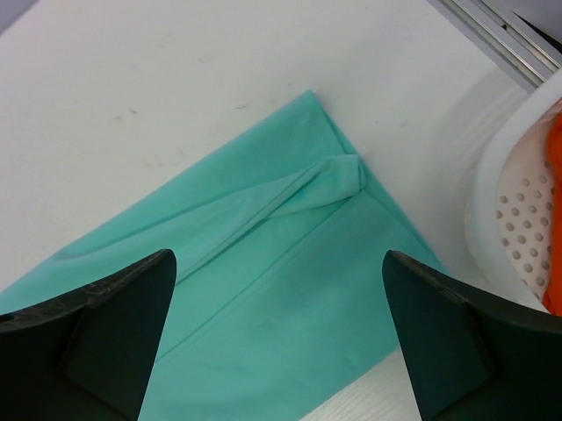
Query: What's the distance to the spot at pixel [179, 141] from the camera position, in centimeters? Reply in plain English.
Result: That's 31.0 cm.
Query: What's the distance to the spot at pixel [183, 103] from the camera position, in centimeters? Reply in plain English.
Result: That's 31.4 cm.
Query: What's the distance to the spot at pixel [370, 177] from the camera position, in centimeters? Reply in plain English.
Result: That's 27.9 cm.
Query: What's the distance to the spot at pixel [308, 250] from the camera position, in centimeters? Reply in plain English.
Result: That's 27.7 cm.
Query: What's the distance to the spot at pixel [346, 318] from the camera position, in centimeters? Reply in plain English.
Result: That's 26.6 cm.
